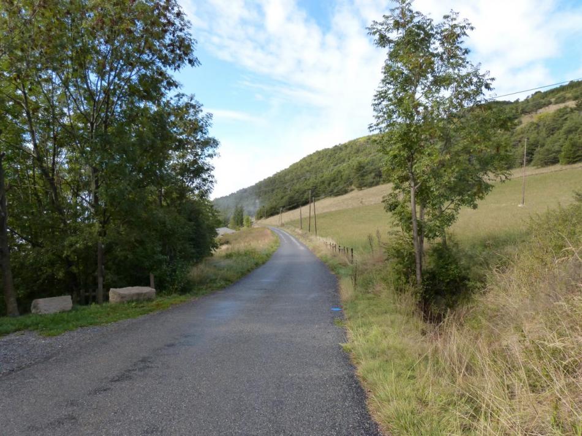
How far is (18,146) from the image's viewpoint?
37.0 feet

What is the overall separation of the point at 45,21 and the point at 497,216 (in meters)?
26.3

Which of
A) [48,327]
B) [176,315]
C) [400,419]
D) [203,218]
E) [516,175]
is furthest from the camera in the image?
[516,175]

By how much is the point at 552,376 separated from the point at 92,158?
11.5 metres

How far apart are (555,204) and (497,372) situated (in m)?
35.0

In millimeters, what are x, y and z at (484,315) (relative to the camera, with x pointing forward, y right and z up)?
(5988, 3513, -1759)

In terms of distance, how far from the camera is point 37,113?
11.5m

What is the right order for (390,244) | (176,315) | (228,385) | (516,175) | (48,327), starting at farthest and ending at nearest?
(516,175)
(390,244)
(176,315)
(48,327)
(228,385)

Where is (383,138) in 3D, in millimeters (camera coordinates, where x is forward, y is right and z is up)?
(9031, 2519, 2184)

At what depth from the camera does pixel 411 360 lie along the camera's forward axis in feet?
14.2

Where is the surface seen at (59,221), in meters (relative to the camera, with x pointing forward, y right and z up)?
(11.70, -8.19, -0.14)

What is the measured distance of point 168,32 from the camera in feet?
38.4

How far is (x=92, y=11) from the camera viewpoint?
34.3 feet

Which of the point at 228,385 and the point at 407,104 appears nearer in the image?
the point at 228,385

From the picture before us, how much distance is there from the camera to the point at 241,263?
19.8m

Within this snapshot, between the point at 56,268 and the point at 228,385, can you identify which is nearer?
the point at 228,385

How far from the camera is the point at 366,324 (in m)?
6.74

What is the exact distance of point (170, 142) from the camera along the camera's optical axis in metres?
12.7

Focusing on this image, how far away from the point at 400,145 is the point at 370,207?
2336 inches

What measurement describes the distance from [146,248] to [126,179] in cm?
307

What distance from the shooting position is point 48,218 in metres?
11.4

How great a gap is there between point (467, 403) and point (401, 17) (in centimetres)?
899

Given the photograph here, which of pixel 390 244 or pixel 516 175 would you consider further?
pixel 516 175
